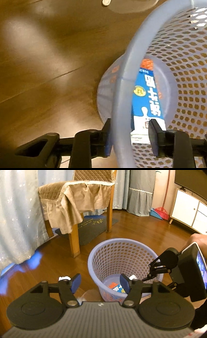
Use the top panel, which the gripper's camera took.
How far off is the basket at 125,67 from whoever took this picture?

about 121 millimeters

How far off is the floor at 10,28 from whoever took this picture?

about 278 millimeters

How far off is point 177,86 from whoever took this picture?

about 321 millimeters

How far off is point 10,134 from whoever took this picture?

about 275 millimeters

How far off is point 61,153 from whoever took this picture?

about 91 millimeters

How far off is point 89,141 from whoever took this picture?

about 87 millimeters

